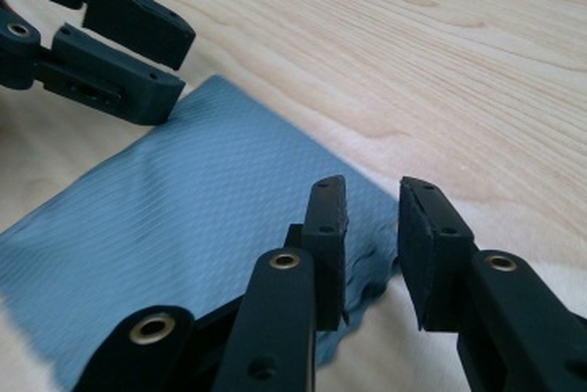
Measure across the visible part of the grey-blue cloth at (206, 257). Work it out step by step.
Physical size: about 11.9 cm
Opposite edges: (56, 370), (339, 160)
Apparent size = sqrt((339 - 56)^2 + (370 - 160)^2) = 352 px
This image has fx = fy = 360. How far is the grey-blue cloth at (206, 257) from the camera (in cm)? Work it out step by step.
Distance from the camera = focal length * physical size / apparent size = 360 * 11.9 / 352 = 12.2 cm
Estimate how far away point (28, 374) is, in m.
0.11
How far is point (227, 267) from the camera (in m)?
0.11
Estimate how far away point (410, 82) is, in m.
0.18
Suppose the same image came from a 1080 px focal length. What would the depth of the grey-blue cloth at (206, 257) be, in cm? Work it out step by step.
Distance from the camera = focal length * physical size / apparent size = 1080 * 11.9 / 352 = 36.5 cm
